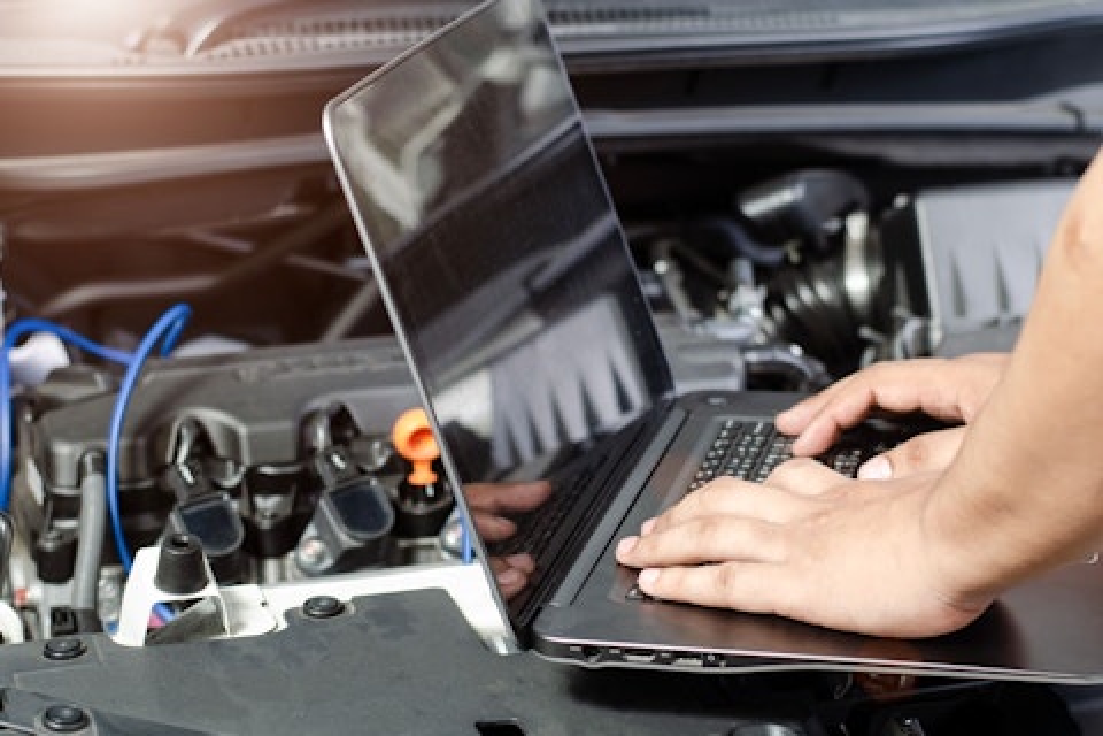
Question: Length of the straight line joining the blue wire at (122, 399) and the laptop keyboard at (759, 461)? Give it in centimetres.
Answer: 33.5 centimetres.

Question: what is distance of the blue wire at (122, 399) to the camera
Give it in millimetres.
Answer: 1385 millimetres.

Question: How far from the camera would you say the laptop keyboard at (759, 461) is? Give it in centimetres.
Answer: 137.2 centimetres.

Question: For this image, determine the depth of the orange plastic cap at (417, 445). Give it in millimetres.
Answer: 1396 millimetres.

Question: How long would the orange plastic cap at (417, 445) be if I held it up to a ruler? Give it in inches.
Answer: 1.6 inches.

